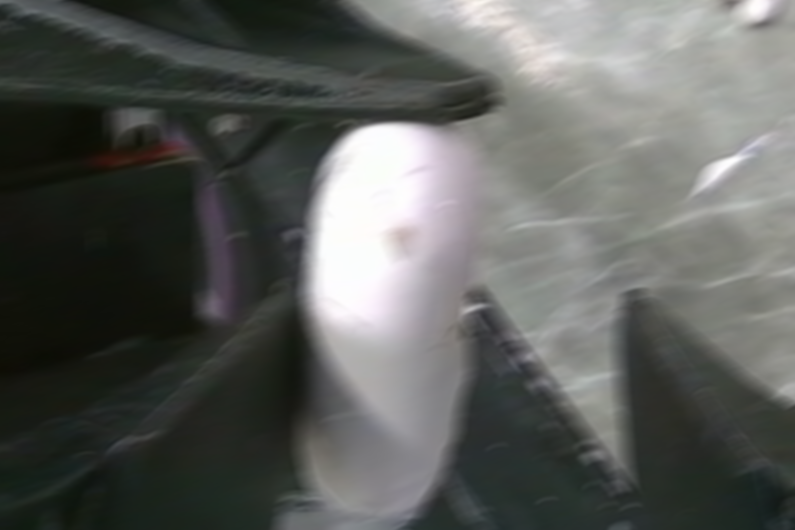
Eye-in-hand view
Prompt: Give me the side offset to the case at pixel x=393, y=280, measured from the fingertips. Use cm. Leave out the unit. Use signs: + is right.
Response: -0.8

